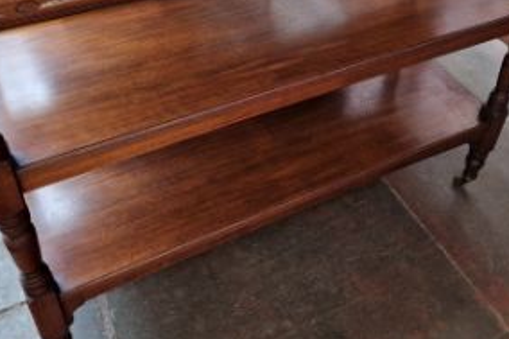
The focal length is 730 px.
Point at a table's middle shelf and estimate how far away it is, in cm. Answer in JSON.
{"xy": [228, 51], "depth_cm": 125.8}
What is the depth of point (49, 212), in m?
1.317
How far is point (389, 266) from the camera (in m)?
1.529
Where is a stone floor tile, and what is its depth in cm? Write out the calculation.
Pixel: (305, 304)
Edges: (115, 325), (470, 289)
Span in the image = √((470 - 115)² + (325 - 289)²) = 357 px
Physical span ≈ 70.4 cm
Distance = focal length · physical span / span in the image = 730 · 70.4 / 357 = 144.0 cm
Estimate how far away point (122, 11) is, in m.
1.380
